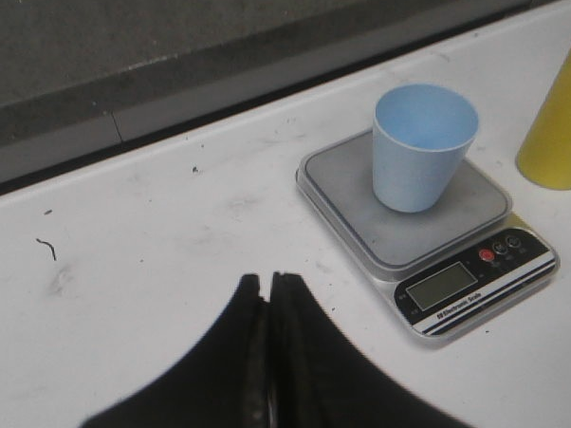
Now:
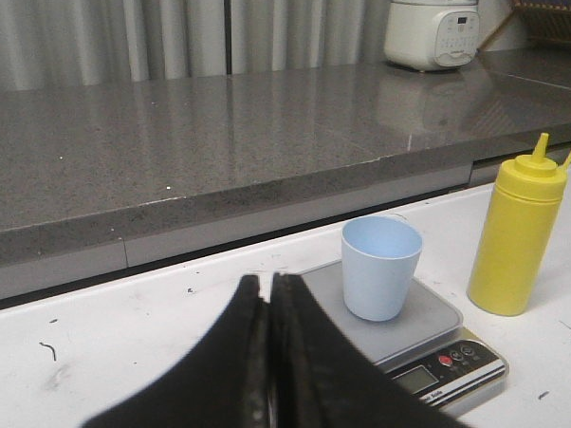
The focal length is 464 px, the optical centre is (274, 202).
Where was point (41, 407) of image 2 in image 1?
[47, 315]
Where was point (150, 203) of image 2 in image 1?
[133, 68]
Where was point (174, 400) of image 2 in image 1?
on the gripper
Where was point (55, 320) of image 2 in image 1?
[49, 211]
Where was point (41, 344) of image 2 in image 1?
[38, 240]
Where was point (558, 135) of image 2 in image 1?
out of view
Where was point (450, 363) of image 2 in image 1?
[491, 259]
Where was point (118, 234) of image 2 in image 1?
[101, 109]
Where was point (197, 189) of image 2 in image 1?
[191, 43]
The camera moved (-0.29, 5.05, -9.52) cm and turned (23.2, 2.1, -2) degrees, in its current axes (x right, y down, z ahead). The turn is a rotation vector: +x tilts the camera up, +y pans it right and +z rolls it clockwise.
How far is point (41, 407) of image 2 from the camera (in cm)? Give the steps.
Match in image 1: (47, 315)
Lens distortion: small
With the camera's turn undone = (47, 315) rotated by (-23.2, -2.1, 2) degrees = (-35, 544)
Parallax in y = 544 - 407 = 137 px
Pixels from centre = 544 - 202 = 342 px
Depth = (focal length · move down - pixels from centre · move ahead) / parallax = (464 · 5.05 - 342 · (-9.52)) / 137 = (2343.2 - (-3255.84)) / 137 = 5599.04 / 137 = 40.9 cm
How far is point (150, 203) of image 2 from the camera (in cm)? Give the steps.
Match in image 1: (133, 68)
Lens distortion: small
With the camera's turn undone = (133, 68) rotated by (-23.2, -2.1, 2) degrees = (121, 254)
Parallax in y = 254 - 203 = 51 px
Pixels from centre = 254 - 202 = 52 px
Depth = (focal length · move down - pixels from centre · move ahead) / parallax = (464 · 5.05 - 52 · (-9.52)) / 51 = (2343.2 - (-495.04)) / 51 = 2838.24 / 51 = 55.7 cm
